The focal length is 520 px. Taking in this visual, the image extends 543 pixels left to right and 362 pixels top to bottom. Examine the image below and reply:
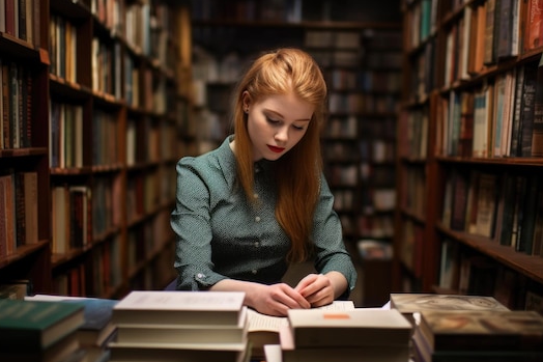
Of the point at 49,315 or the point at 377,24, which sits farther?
the point at 377,24

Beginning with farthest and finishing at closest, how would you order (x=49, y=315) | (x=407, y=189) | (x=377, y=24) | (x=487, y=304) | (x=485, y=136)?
(x=377, y=24) → (x=407, y=189) → (x=485, y=136) → (x=487, y=304) → (x=49, y=315)

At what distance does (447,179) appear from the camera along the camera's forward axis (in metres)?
2.71

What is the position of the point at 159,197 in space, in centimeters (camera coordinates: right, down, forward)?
(-93, 14, 429)

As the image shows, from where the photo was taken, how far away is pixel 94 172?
104 inches

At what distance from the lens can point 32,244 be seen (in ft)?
5.82

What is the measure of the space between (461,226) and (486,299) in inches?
56.1

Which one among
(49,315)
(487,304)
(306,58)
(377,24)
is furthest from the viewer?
(377,24)

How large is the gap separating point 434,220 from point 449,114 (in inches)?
22.6

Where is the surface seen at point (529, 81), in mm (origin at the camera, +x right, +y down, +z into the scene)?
(850, -329, 1712)

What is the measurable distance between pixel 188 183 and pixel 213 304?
680 mm

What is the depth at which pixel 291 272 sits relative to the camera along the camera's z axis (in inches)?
65.2

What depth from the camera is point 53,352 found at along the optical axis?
0.72 meters

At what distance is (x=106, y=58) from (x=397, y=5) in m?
4.34

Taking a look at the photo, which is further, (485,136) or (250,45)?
(250,45)

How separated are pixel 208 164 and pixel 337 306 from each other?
0.57 m

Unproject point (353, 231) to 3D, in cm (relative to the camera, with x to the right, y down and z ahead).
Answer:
(87, 54, 549)

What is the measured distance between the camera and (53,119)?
2.05 m

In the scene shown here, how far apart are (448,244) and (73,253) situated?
5.92ft

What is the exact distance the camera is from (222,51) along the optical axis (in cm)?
566

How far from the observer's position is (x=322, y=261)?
1.54m

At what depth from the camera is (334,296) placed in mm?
1323

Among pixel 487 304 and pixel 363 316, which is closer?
pixel 363 316
